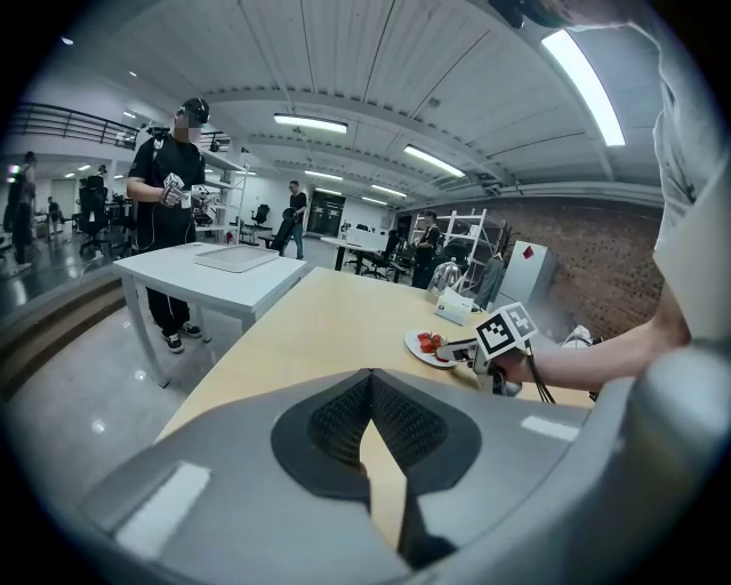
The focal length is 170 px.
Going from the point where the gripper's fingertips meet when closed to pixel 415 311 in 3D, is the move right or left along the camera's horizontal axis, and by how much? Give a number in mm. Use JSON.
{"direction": "right", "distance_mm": 177}

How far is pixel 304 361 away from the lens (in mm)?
300

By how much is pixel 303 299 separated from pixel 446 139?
3.130 m

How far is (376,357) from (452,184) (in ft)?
15.022

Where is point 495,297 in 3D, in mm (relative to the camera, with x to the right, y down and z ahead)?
(2076, 152, 2453)

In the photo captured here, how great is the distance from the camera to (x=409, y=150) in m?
2.325

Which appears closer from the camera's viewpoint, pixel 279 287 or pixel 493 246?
pixel 279 287

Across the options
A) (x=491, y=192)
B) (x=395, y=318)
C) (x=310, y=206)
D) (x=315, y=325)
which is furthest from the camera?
(x=310, y=206)

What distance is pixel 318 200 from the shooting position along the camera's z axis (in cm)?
465.8

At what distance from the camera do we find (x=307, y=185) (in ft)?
15.898

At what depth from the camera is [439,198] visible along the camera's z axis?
4.629m

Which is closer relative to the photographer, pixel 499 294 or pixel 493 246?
pixel 499 294

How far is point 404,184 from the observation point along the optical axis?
4.614m

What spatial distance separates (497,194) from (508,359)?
13.386 feet

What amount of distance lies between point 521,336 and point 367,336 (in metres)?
0.328

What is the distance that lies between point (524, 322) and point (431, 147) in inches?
144.65

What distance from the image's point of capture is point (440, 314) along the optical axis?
666 millimetres

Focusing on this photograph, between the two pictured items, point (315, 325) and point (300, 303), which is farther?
point (300, 303)

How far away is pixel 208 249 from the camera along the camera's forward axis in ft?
2.352

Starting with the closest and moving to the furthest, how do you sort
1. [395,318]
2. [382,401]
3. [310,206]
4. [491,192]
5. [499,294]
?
[382,401]
[395,318]
[499,294]
[491,192]
[310,206]

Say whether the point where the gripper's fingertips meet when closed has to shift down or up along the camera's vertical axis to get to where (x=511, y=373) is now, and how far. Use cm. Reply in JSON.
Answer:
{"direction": "down", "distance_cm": 9.4}

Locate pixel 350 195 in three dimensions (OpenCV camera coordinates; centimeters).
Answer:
(-53.0, -272.9, 472.1)

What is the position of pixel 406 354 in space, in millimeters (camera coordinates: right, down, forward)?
(91, 159, 392)

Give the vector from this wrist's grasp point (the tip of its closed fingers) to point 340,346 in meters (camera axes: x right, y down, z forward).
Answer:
(-0.068, 0.076, 0.259)

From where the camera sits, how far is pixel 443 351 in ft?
1.119

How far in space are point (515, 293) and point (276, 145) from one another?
5584 mm

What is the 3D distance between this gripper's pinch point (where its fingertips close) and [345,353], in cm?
26.3
